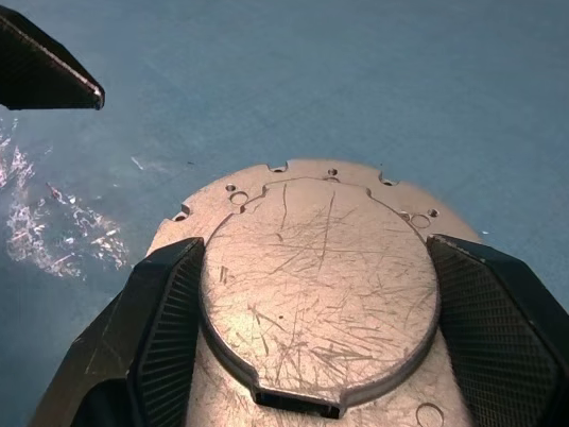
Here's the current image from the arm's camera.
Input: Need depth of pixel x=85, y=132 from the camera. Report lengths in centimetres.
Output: It's roughly 19.6 cm from the lens.
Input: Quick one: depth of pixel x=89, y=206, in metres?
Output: Close to 0.167 m.
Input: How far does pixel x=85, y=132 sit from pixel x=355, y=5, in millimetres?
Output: 198 mm
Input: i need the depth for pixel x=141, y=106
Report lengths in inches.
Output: Approximately 8.3 in.
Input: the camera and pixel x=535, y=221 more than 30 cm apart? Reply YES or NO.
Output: NO.
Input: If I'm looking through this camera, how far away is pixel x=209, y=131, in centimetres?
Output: That's 20.0 cm.
